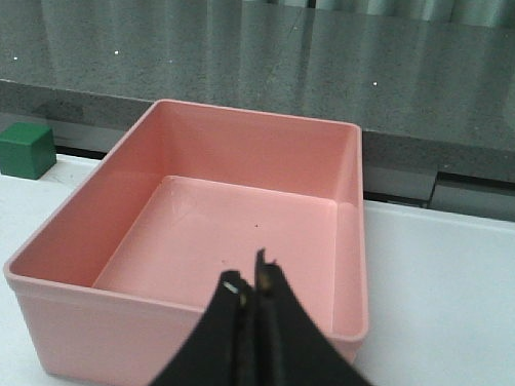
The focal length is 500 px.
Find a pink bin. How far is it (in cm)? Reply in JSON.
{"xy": [206, 185], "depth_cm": 61.5}
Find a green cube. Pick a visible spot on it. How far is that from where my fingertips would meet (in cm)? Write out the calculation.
Where the fingertips would meet: at (255, 307), depth ≈ 11.7 cm
Green cube: at (26, 145), depth ≈ 59.0 cm
Ahead = object depth - fingertip depth = 59.0 - 11.7 = 47.3 cm
Right of the fingertips ≈ -25.5 cm
Down from the fingertips ≈ -5.9 cm
Distance = √(ahead² + right² + down²) = √(47.3² + (-25.5)² + (-5.9)²) = 54.1 cm
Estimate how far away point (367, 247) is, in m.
0.537
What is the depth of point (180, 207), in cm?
57.0
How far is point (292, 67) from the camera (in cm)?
75.6
